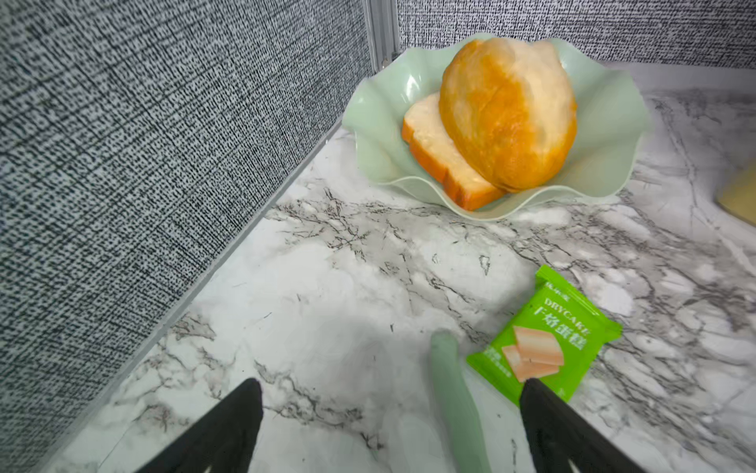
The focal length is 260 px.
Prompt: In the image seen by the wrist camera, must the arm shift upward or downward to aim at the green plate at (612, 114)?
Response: Up

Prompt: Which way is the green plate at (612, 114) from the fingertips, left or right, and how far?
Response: Right: 6.9 inches

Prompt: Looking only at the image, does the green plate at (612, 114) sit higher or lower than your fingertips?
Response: Higher

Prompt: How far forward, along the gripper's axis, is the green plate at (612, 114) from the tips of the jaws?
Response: Roughly 6.2 inches

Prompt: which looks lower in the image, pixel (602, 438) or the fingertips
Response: Pixel (602, 438)

